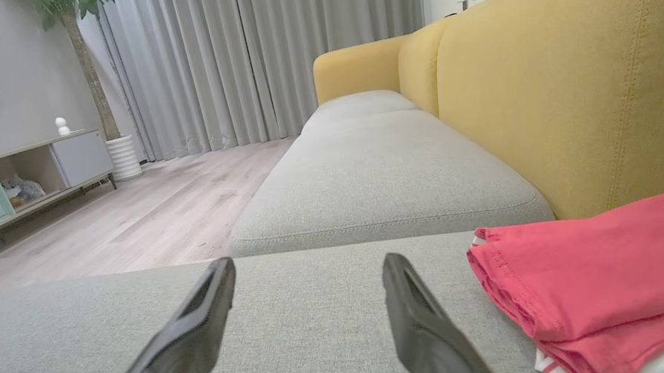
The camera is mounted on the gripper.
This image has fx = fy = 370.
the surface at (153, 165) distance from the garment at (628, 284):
3.99 metres
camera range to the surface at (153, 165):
3.66 metres
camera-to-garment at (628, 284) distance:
0.21 metres
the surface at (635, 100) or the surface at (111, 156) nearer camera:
the surface at (635, 100)
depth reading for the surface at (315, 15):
3.52 metres
